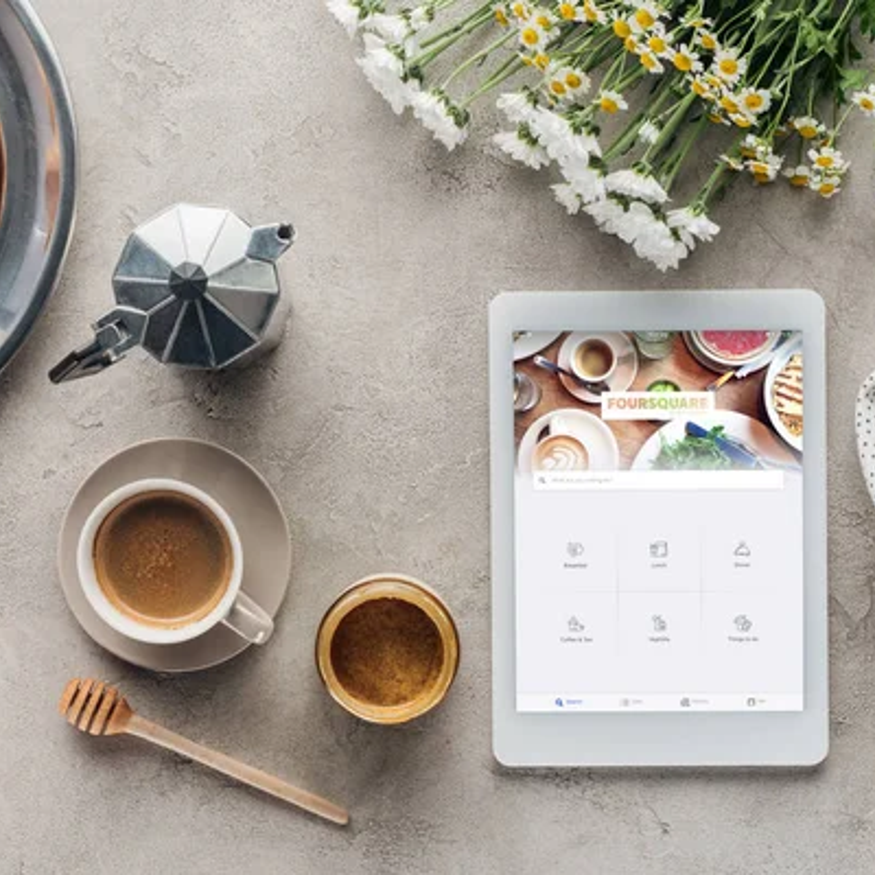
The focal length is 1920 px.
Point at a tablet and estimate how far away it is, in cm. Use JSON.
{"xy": [657, 528], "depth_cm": 95.7}
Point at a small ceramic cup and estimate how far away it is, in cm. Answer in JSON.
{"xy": [217, 615], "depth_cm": 91.1}
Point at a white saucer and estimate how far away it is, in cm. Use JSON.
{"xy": [235, 502], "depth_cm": 95.4}
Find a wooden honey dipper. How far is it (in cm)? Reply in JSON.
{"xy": [123, 720], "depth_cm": 95.3}
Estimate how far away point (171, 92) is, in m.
0.959
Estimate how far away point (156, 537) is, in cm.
93.7
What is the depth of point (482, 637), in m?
0.965
